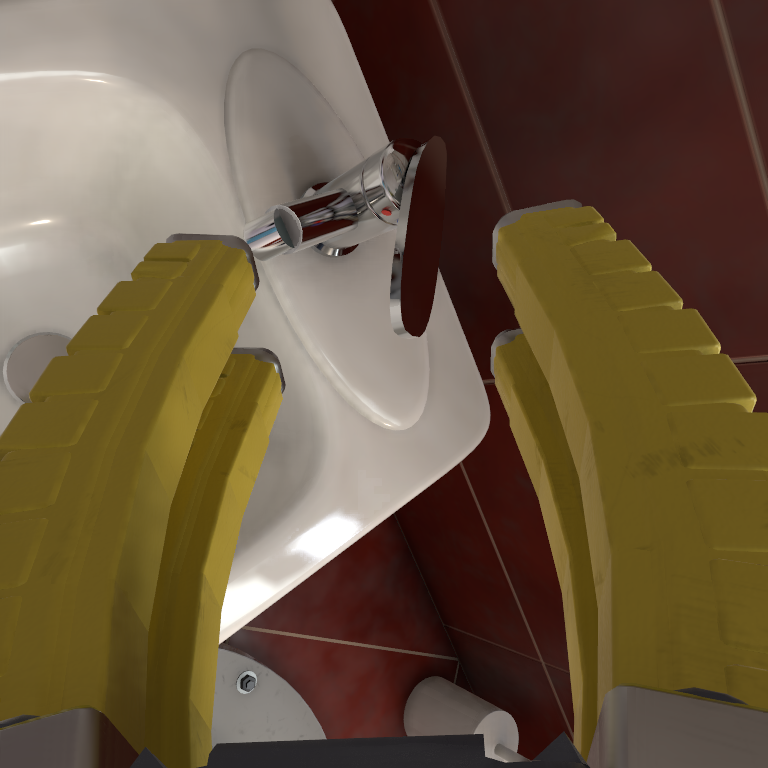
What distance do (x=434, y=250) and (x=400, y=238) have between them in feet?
0.066

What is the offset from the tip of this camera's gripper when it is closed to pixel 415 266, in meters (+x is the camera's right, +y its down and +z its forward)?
(0.017, -0.046, 0.187)

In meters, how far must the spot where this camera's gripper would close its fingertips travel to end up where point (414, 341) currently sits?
0.350

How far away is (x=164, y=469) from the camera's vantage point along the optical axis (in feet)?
0.314

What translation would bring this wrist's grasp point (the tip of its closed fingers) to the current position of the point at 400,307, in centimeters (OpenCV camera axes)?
(0.9, -2.3, 17.5)

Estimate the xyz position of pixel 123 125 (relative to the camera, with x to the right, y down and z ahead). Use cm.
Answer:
(-16.7, -16.6, 41.5)

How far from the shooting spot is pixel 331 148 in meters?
0.461

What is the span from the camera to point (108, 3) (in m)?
0.383

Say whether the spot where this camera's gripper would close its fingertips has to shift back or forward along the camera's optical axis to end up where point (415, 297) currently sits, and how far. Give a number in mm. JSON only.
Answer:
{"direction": "forward", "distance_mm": 183}

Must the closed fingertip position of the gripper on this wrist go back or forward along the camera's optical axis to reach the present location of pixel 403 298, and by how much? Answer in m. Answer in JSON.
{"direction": "forward", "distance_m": 0.177}

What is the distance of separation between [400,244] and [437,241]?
2.4 cm

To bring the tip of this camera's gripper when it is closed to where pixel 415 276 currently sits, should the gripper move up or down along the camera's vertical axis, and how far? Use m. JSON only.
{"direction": "up", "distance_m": 0.041}

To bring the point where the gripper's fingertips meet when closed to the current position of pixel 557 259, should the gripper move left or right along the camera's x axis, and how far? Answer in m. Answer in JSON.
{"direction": "right", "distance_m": 0.032}

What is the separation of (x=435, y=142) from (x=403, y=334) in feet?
0.394

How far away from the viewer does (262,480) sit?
0.468 m

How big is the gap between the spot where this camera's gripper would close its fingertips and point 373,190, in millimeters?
246

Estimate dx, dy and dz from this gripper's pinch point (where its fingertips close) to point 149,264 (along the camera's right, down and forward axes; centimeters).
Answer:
(-4.5, -0.9, -1.9)

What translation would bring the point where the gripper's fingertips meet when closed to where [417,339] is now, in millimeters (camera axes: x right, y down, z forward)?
(27, -20, 351)

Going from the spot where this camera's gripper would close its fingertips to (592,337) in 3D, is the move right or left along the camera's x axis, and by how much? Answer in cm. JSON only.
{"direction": "right", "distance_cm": 3.3}

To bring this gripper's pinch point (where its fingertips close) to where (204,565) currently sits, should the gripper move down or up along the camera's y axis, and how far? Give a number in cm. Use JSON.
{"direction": "down", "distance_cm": 4.5}
